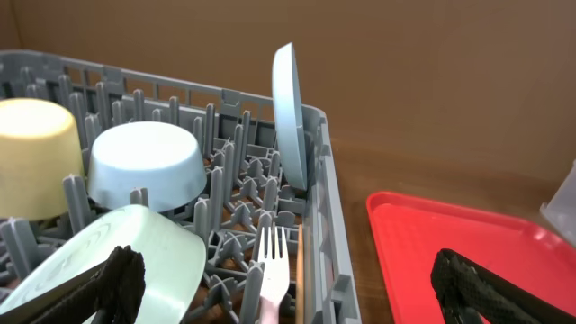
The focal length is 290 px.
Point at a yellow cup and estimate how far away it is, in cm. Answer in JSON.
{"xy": [40, 153], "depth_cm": 22.5}
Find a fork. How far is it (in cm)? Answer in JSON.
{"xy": [276, 269], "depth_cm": 22.1}
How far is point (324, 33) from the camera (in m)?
0.54
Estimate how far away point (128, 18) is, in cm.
54.2
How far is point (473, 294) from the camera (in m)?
0.07
